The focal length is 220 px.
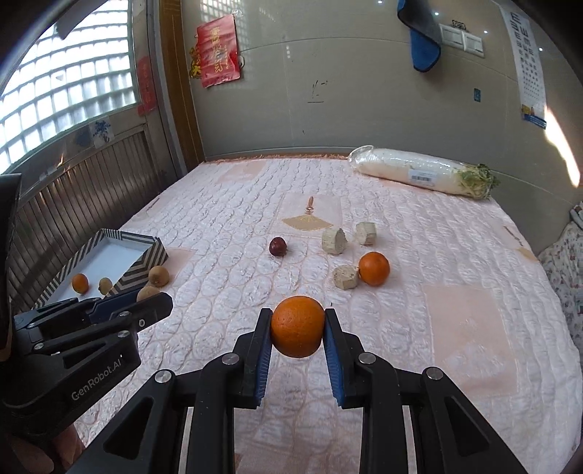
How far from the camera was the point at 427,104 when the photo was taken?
491 mm

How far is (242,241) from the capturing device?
1.003ft

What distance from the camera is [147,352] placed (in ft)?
0.60

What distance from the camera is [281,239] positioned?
0.909 feet

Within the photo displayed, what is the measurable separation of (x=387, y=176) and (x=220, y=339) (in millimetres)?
418

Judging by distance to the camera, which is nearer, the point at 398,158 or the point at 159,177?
the point at 398,158

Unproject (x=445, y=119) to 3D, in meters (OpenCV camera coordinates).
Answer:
(0.500, -0.458, 0.498)

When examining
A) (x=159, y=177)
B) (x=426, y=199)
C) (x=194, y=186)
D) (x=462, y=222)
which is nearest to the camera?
(x=462, y=222)

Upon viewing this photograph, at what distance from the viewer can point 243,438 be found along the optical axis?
12.5 centimetres

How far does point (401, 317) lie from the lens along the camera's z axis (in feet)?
0.63

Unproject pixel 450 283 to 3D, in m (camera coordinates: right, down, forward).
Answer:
(0.182, 0.028, 0.212)

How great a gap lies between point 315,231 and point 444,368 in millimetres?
233

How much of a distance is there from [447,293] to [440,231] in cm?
12.7

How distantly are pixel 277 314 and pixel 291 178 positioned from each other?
1.341 feet

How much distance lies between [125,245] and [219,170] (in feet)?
1.13

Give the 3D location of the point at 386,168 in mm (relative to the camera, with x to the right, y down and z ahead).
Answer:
(187, -182, 397)

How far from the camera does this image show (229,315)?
21.6 cm

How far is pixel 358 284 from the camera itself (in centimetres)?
23.1

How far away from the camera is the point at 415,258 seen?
0.819 feet

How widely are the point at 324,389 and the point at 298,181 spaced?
1.291 ft

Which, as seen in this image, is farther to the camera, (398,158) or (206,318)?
(398,158)

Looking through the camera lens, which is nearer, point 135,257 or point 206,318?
point 206,318

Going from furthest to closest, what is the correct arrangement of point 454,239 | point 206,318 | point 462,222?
point 462,222 → point 454,239 → point 206,318
